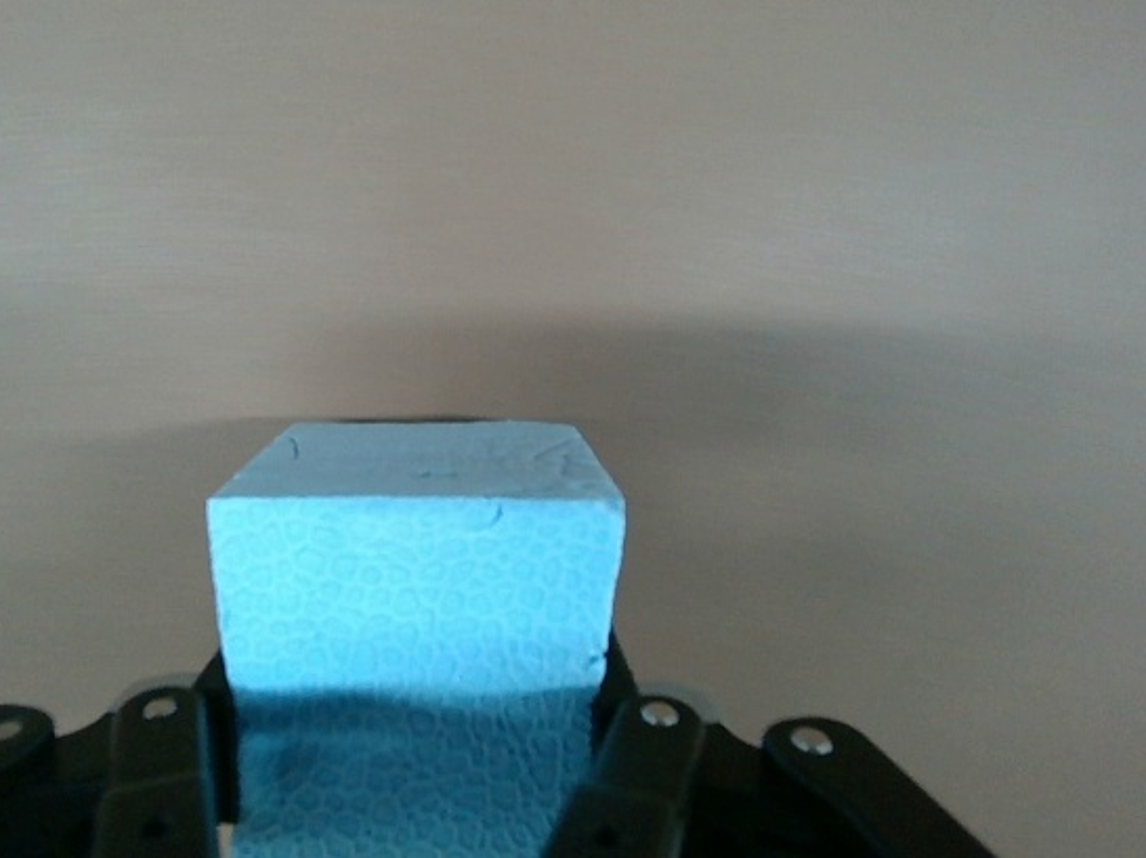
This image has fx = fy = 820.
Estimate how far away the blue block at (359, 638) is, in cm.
12.7
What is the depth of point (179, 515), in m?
0.183
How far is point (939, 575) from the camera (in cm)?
20.1
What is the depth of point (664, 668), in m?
0.197
